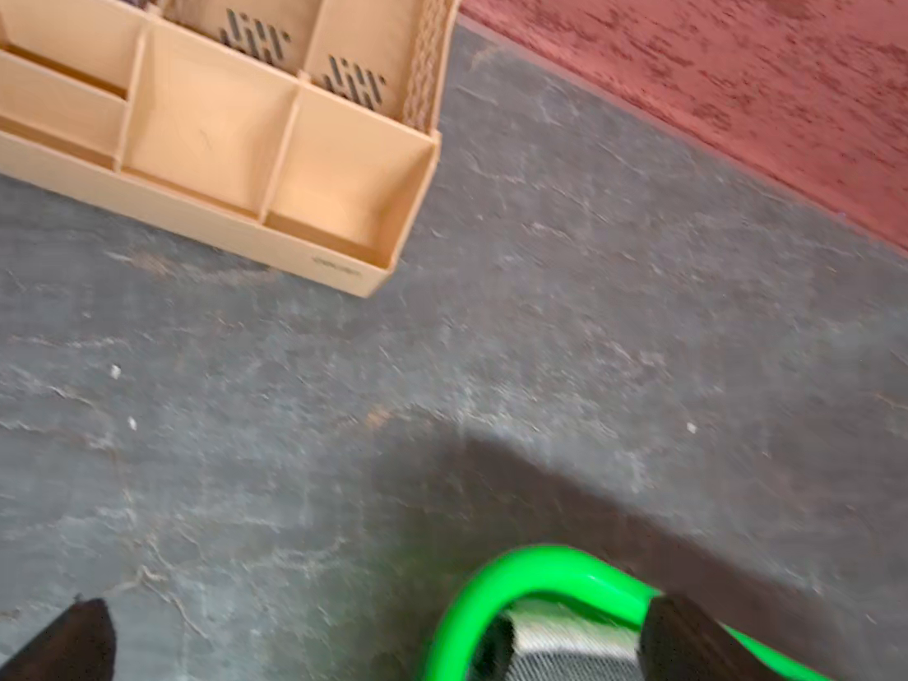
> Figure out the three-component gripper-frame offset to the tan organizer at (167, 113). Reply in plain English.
5.0 inches to the left, 1.4 inches up and 11.2 inches forward in the gripper frame.
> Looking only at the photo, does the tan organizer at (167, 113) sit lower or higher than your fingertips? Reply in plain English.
In the photo, the tan organizer at (167, 113) appears higher than the fingertips.
